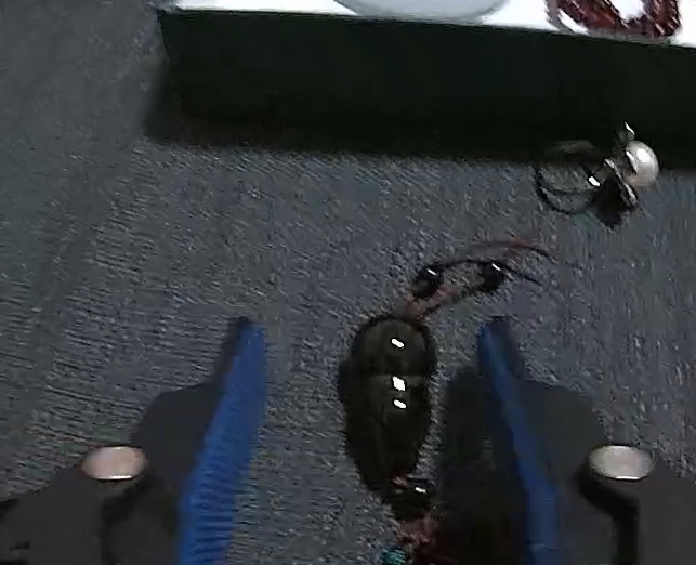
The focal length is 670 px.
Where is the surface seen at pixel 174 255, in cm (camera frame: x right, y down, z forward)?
(-3.9, -0.5, 14.6)

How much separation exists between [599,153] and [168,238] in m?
0.112

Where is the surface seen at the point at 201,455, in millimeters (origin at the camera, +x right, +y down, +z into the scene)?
(-19, 23, 86)

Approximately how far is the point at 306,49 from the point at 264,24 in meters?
0.012

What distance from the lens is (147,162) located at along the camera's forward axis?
15.9 centimetres

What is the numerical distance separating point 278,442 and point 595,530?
68mm

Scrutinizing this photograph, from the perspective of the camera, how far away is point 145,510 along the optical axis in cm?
7.6

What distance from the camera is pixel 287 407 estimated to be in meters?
0.130

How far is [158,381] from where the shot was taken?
0.131m

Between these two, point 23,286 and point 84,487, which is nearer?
point 84,487

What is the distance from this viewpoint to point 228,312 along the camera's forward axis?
0.459ft

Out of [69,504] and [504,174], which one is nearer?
[69,504]

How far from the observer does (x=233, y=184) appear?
157 mm

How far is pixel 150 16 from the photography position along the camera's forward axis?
0.615 feet

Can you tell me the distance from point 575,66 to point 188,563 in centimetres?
13.2

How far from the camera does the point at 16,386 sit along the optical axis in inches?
5.02

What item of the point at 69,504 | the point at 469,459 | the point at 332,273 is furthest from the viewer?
the point at 332,273

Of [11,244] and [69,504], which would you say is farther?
[11,244]

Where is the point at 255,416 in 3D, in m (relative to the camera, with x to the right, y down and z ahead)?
(-0.016, 0.023, 0.112)

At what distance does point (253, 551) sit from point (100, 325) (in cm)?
5.7

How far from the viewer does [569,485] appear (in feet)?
0.261

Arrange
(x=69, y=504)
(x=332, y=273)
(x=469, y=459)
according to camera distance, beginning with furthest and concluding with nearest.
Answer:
(x=332, y=273)
(x=469, y=459)
(x=69, y=504)

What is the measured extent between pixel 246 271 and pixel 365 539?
2.46 inches
